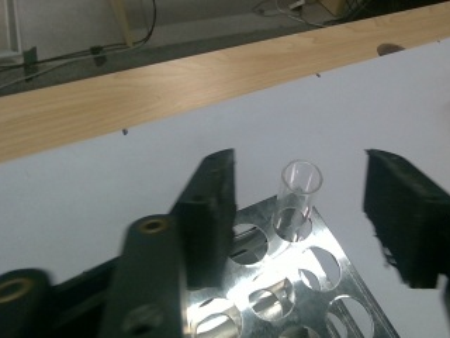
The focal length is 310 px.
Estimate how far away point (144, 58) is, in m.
1.314
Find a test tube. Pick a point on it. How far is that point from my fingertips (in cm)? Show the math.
Where the fingertips would meet: at (297, 186), depth ≈ 11.2 cm
Test tube: at (301, 179), depth ≈ 11.0 cm
Forward = object depth - fingertip depth = 11.0 - 11.2 = -0.2 cm
Right of the fingertips ≈ 0.1 cm
Down from the fingertips ≈ -0.3 cm
Total distance = √(forward² + right² + down²) = √((-0.2)² + 0.1² + (-0.3)²) = 0.4 cm
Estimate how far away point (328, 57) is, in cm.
37.9
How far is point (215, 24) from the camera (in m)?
1.525
